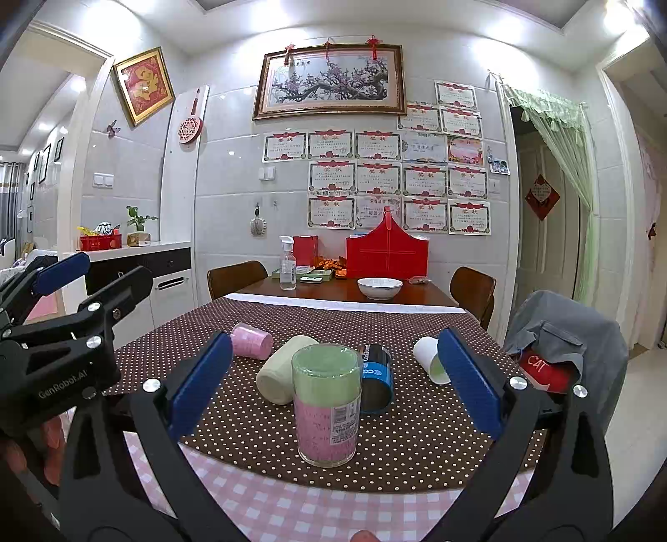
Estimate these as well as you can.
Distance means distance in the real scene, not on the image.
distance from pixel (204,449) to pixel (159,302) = 1.39 metres
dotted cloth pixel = (417,441)
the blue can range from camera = 0.31 metres
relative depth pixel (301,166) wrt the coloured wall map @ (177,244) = coloured wall map not visible
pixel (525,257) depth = 2.04 metres
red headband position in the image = no red headband visible
